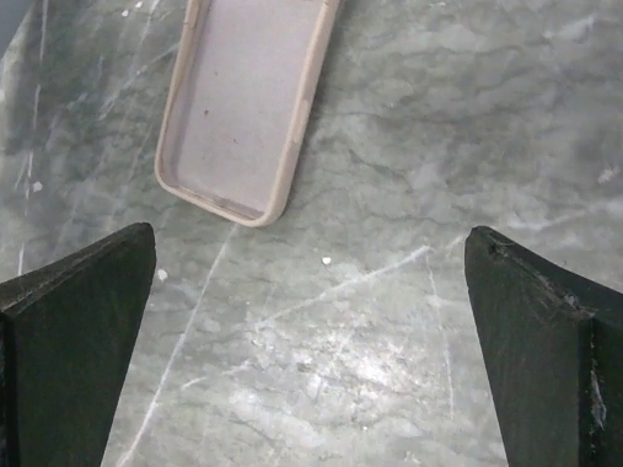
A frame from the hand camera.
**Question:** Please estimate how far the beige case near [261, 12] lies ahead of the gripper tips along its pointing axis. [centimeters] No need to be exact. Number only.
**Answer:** 13

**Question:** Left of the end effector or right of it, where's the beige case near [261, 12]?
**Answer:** left

